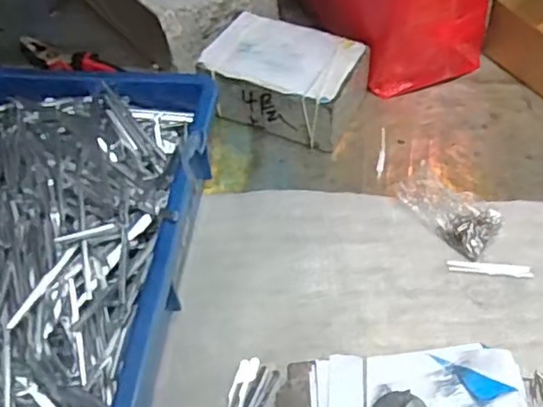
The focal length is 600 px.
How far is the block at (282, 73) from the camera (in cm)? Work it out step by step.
Edge pixels: (202, 51), (360, 103)
Physical span ≈ 17.0 cm
Span in the image = √((360 − 202)² + (103 − 51)²) = 166 px
Depth = focal length × physical span / span in the image = 600 × 17.0 / 166 = 61.4 cm
